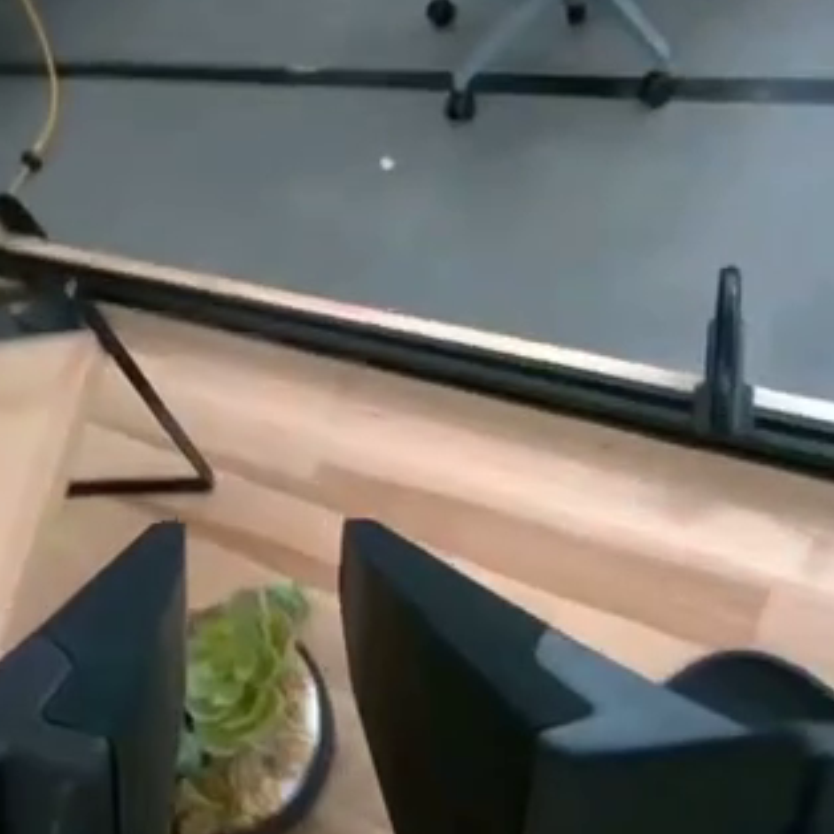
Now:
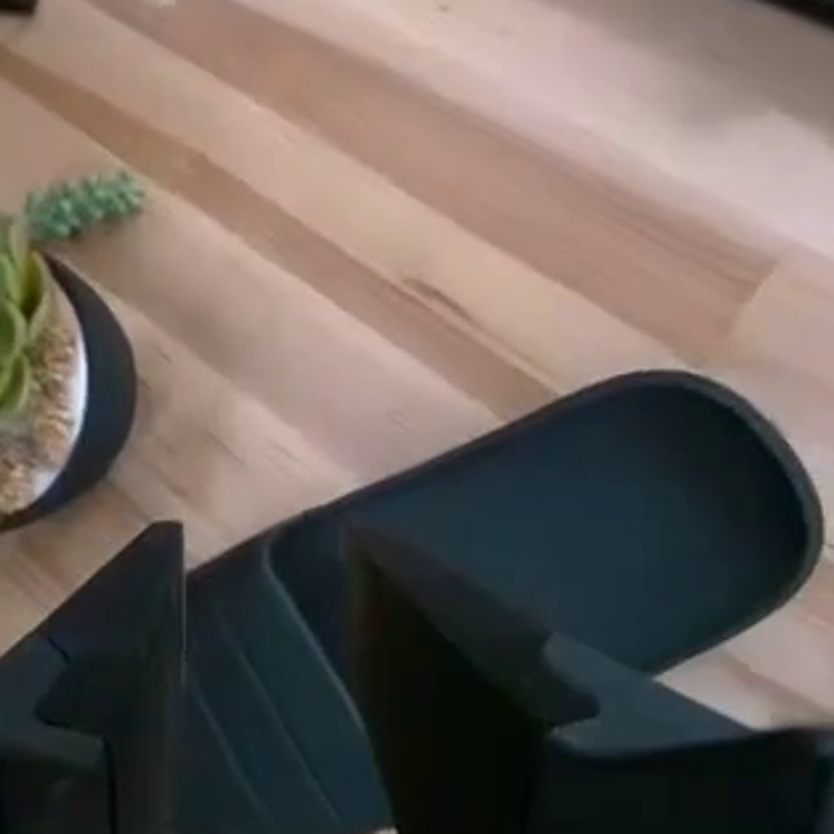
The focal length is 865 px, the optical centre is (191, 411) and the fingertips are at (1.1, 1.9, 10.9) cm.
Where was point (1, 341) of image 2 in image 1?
[258, 672]
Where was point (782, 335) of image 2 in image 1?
[795, 637]
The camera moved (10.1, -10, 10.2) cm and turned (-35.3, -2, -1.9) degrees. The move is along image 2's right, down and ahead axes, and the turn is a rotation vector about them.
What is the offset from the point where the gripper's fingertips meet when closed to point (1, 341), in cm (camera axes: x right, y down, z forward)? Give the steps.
Match in image 1: (258, 672)
Lens distortion: small
Corrected for the turn = (258, 672) rotated by (35.3, 2, 1.9) degrees = (291, 124)
Disparity in x = 291 − 1 = 290 px
Pixels from centre = 291 − 191 = 100 px
Depth = (focal length × move right − pixels from centre × move ahead) ÷ disparity = (865 × 10.1 − 100 × 10.2) ÷ 290 = (8736.5 − 1020) ÷ 290 = 7716.5 ÷ 290 = 26.6 cm
Right of the camera = (x − centre x) × depth ÷ focal length = (1 − 191) × 26.6 ÷ 865 = -5.8 cm
Down from the camera = (y − centre y) × depth ÷ focal length = (341 − 411) × 26.6 ÷ 865 = -2.2 cm
From the fingertips = (right, down, depth) − fingertips = (-5.8, -2.2, 26.6) − (1.1, 1.9, 10.9) = (-6.9, -4.1, 15.7) cm
Between the fingers? no
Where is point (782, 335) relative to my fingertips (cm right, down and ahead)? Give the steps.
Match in image 1: (795, 637)
Lens distortion: small
Corrected for the turn = (795, 637) rotated by (35.3, 2, 1.9) degrees = (859, 106)
Disparity in y = 106 − 335 = -229 px
Pixels from centre = 106 − 411 = -305 px
Depth = (focal length × move down − pixels from centre × move ahead) ÷ disparity = (865 × (-10) − (-305) × 10.2) ÷ (-229) = (-8650 − (-3111)) ÷ (-229) = -5539 ÷ (-229) = 24.2 cm
Right of the camera ≈ 16.7 cm
Down from the camera ≈ -2.1 cm
From the fingertips = (right, down, depth) − fingertips = (16.7, -2.1, 24.2) − (1.1, 1.9, 10.9) = (15.6, -4.0, 13.3) cm
Between the fingers? no
